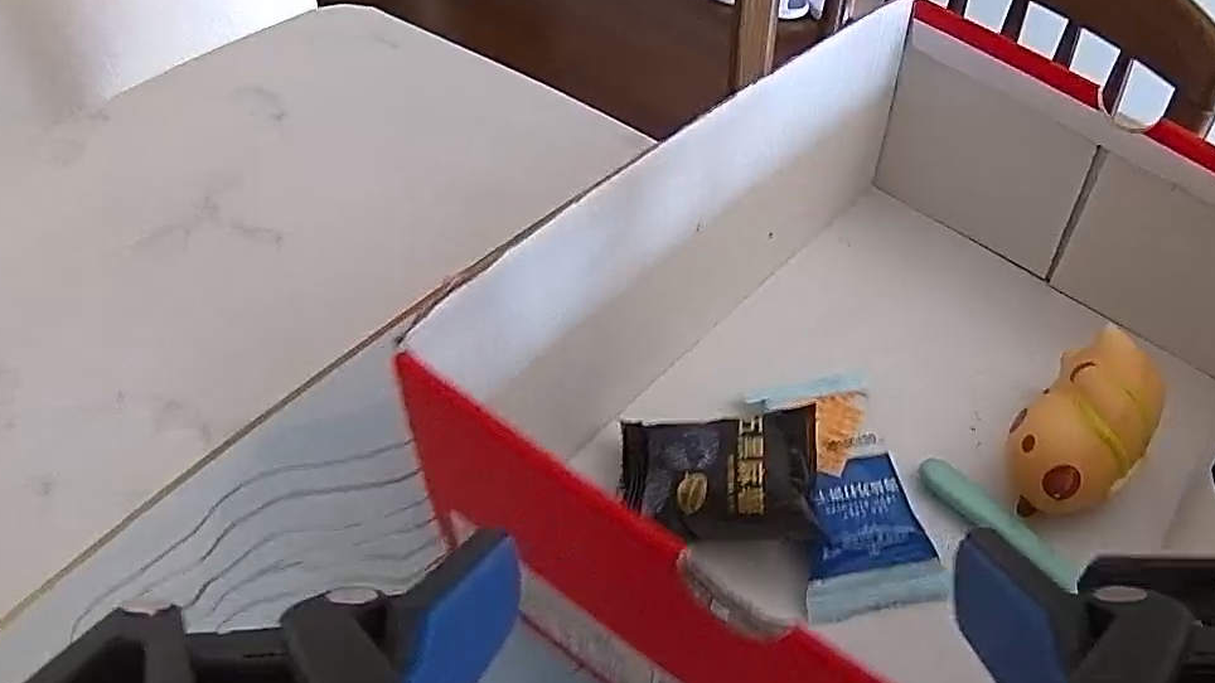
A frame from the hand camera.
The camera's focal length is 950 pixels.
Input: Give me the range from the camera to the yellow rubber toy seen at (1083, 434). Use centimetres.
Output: 31.3 cm
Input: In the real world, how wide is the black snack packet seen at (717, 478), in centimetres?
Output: 4.0 cm
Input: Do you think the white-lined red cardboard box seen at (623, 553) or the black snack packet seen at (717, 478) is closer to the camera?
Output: The white-lined red cardboard box
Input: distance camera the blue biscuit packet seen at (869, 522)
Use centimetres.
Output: 31.1 cm
